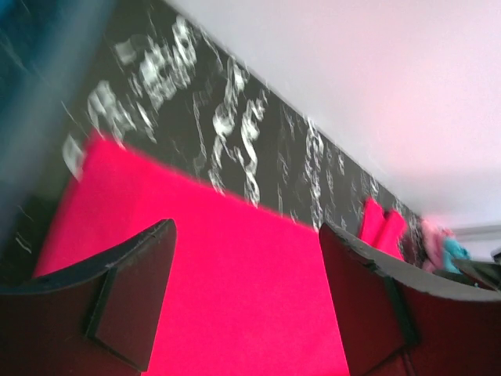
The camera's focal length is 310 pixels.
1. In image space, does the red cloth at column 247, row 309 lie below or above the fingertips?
below
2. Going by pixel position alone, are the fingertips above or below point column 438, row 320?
above
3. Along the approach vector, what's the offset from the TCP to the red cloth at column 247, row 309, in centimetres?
2.1
